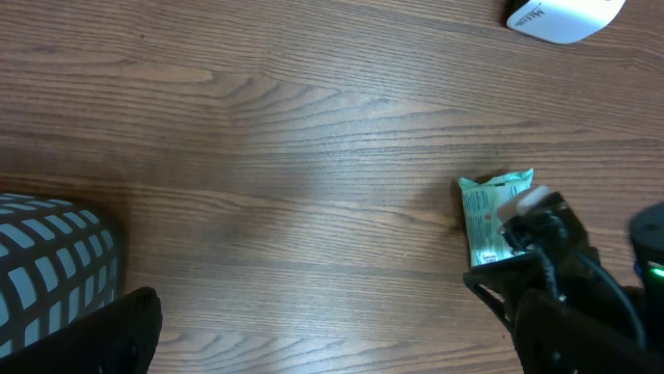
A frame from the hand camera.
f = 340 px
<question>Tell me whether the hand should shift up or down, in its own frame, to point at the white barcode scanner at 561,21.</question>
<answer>Up.</answer>
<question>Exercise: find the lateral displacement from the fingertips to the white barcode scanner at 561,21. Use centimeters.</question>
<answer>Right 23.2 cm.</answer>
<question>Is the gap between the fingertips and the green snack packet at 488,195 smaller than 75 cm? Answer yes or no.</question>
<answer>Yes.</answer>
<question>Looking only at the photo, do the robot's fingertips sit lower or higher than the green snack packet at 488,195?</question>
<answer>Lower.</answer>
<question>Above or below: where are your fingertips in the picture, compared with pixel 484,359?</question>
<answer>Above.</answer>
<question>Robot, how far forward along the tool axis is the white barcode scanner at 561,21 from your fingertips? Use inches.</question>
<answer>Approximately 12.2 in.</answer>
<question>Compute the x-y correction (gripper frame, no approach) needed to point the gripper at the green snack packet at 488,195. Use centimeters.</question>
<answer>Right 17.3 cm, then down 10.2 cm.</answer>
